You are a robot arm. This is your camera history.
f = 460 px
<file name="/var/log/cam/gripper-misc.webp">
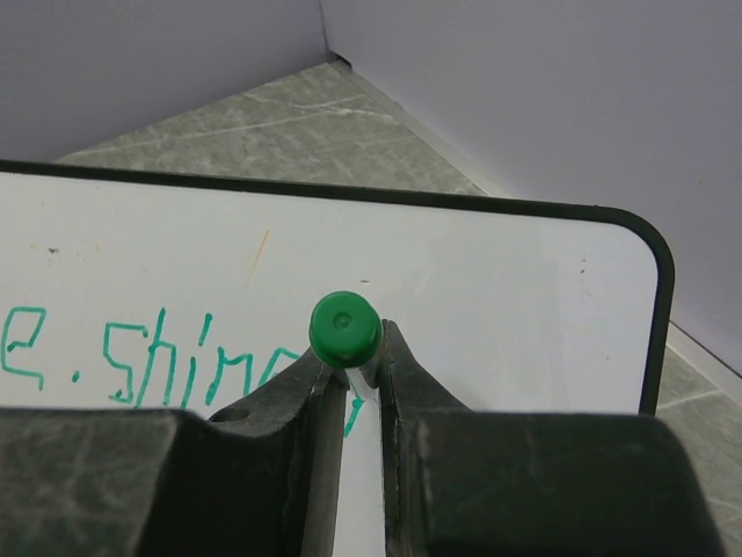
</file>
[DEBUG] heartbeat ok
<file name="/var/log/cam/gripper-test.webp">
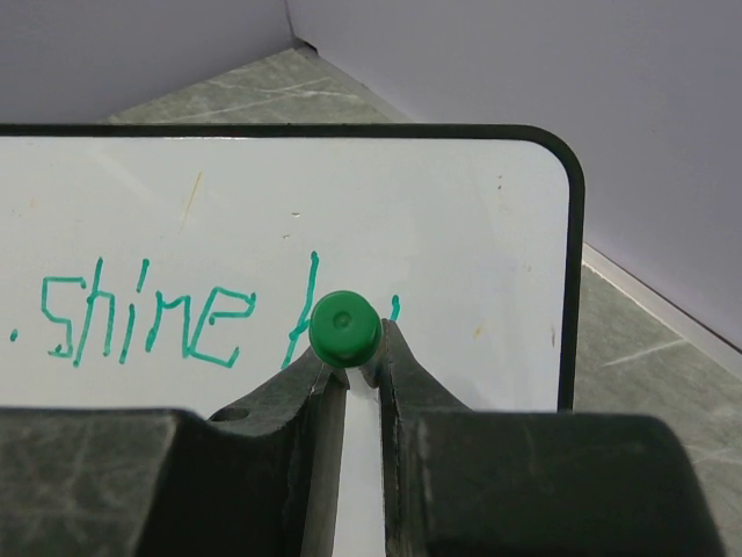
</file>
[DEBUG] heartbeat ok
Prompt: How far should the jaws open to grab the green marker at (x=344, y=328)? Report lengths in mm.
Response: 15

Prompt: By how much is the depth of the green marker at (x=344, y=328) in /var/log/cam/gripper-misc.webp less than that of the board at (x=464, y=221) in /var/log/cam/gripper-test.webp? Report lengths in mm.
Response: 88

